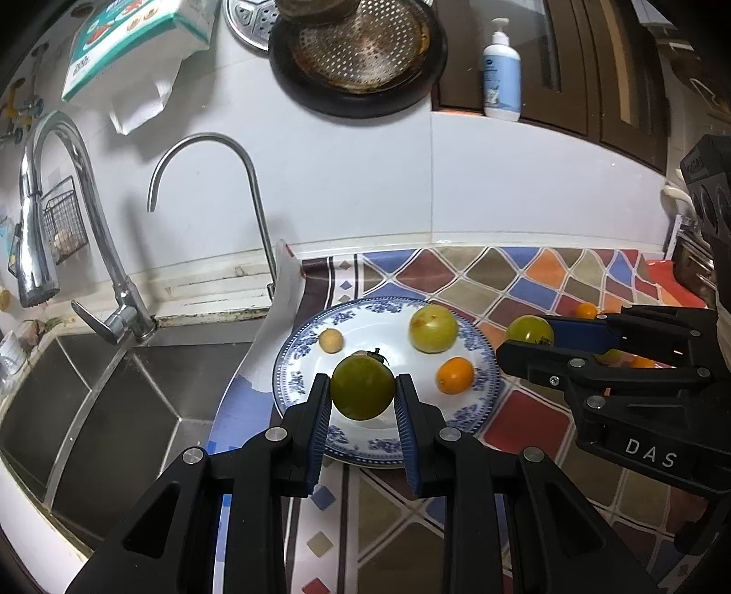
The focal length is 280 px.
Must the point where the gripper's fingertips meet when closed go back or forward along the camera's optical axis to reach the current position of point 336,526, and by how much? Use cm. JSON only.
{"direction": "forward", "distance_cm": 2.1}

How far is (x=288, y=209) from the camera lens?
38.0cm

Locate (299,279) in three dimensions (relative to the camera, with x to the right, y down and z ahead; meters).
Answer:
(-0.089, -0.045, 0.392)

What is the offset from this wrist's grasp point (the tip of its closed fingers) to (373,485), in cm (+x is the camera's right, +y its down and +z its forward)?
(0.9, 9.3, 4.6)

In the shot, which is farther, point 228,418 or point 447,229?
point 447,229

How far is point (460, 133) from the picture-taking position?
32.1 cm

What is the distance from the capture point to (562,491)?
0.155 ft

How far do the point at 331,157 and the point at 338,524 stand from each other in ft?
1.32

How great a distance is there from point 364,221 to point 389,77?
0.695 feet

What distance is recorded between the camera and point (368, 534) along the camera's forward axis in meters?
0.14

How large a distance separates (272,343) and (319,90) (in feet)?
1.00

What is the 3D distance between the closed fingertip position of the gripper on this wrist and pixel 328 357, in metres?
0.16

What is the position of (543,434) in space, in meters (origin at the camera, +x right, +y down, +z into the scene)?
(0.158, 0.107, 0.188)

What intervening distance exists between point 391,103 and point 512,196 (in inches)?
9.25

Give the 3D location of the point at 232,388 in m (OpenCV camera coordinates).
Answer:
(-0.126, 0.076, 0.248)

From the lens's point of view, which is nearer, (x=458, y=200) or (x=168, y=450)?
(x=168, y=450)

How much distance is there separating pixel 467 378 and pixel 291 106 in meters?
0.38

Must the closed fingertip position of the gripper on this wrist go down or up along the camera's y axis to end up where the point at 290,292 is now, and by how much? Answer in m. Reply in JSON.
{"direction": "up", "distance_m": 0.059}

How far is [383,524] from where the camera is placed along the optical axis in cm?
15.1

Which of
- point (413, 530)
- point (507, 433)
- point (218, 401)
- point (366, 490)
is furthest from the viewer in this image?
point (218, 401)

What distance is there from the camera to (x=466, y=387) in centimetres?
23.0

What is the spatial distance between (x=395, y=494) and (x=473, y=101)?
0.53 meters

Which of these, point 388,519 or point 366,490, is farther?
point 366,490

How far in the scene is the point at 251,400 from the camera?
24.7 cm

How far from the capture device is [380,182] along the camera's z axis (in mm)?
365

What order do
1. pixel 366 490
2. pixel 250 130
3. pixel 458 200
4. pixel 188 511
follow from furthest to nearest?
pixel 458 200 → pixel 250 130 → pixel 366 490 → pixel 188 511

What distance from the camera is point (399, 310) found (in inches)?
13.36
